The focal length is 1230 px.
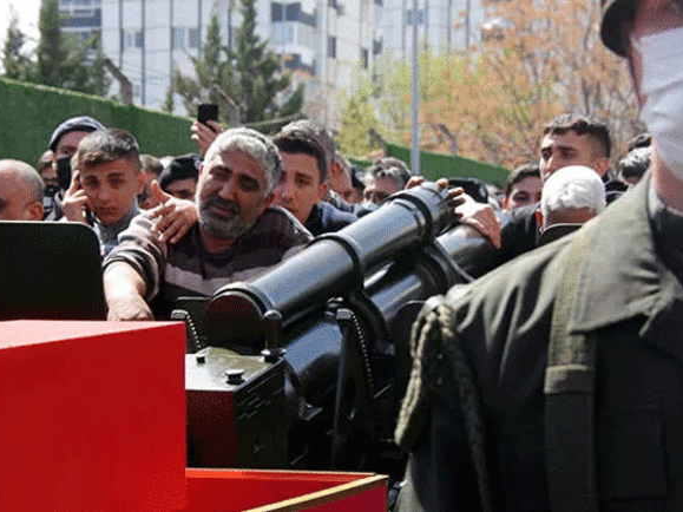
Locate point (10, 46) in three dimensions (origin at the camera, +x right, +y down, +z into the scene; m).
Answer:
(-12.28, -7.75, 45.59)

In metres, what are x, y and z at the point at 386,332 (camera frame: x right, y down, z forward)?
(0.15, 0.26, 4.22)

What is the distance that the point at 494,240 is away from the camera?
17.3 ft

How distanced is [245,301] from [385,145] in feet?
106

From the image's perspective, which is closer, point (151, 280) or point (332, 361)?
point (332, 361)

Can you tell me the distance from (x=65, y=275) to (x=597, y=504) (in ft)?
4.75

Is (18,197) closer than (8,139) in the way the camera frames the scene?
Yes

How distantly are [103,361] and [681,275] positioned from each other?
3.54ft

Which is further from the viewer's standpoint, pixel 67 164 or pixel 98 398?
pixel 67 164

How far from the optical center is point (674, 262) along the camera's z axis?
1.71 m

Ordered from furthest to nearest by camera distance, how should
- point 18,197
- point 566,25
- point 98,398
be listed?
point 566,25
point 18,197
point 98,398

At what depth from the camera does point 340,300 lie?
408cm

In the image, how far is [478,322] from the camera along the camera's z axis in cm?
175

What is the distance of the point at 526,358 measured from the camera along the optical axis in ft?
5.58

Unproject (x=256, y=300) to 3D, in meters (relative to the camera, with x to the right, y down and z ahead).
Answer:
(-0.25, 0.13, 3.66)

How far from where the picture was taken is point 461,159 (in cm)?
4355

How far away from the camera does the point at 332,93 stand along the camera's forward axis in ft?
245

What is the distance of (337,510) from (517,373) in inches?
34.3

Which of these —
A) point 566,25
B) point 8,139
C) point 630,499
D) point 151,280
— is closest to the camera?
point 630,499

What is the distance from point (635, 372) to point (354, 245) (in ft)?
8.38

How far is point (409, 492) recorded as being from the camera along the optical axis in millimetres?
1755

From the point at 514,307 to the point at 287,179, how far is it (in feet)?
15.8

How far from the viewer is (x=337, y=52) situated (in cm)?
7700
